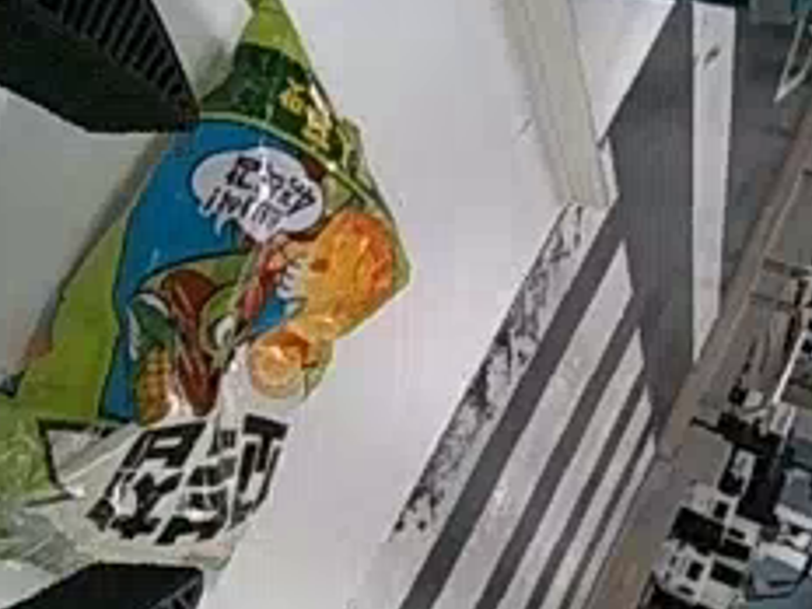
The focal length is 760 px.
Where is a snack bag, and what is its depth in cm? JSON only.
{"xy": [110, 467], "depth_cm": 25.2}
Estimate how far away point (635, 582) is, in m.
7.326
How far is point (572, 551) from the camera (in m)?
4.972
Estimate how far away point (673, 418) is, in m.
6.484
